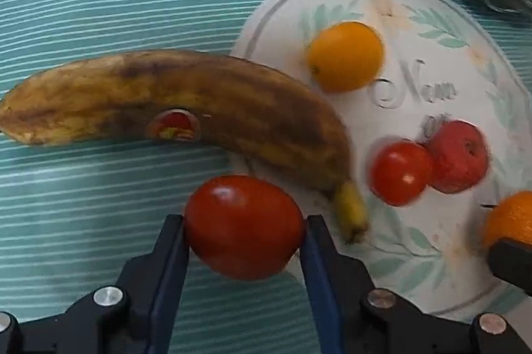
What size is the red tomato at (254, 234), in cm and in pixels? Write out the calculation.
Actual size ≈ 3.5 cm
Edge pixels: (194, 193), (290, 259)
Apparent size = √((290 − 194)² + (259 − 193)²) = 116 px
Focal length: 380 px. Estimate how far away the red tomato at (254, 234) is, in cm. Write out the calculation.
Distance = focal length × actual size ÷ apparent size = 380 × 3.5 ÷ 116 = 11.5 cm
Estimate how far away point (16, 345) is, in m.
0.061
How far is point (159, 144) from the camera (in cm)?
15.2
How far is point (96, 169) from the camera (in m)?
0.144
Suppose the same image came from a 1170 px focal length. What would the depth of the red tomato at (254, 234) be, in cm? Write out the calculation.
Distance = focal length × actual size ÷ apparent size = 1170 × 3.5 ÷ 116 = 35.3 cm
